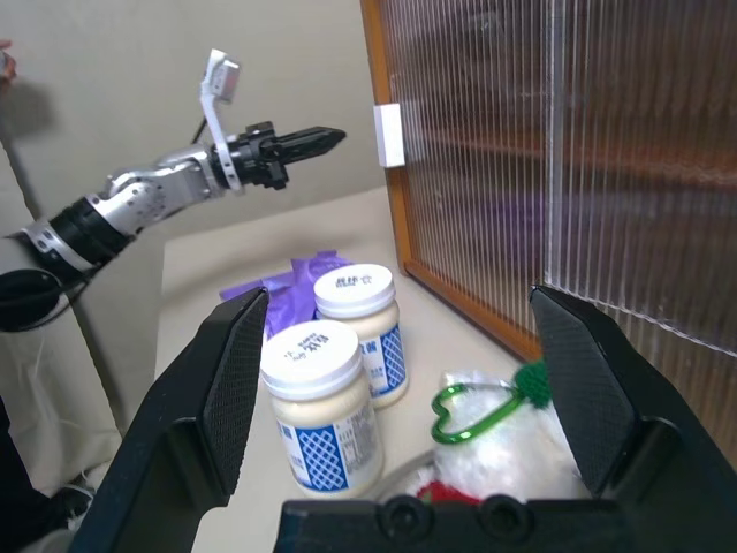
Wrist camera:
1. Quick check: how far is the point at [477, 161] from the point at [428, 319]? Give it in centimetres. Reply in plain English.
The distance separating the point at [477, 161] and the point at [428, 319] is roughly 16 cm.
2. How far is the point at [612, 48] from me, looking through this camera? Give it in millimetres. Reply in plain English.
Relative to the camera, the point at [612, 48] sits at a depth of 195 mm.
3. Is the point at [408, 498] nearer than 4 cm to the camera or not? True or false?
False
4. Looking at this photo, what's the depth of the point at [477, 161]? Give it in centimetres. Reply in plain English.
The point at [477, 161] lies at roughly 31 cm from the camera.
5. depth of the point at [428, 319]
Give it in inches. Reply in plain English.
From the viewpoint of this photo, the point at [428, 319] is 16 in away.
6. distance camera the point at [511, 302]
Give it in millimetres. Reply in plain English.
In camera coordinates, the point at [511, 302] has a depth of 328 mm.
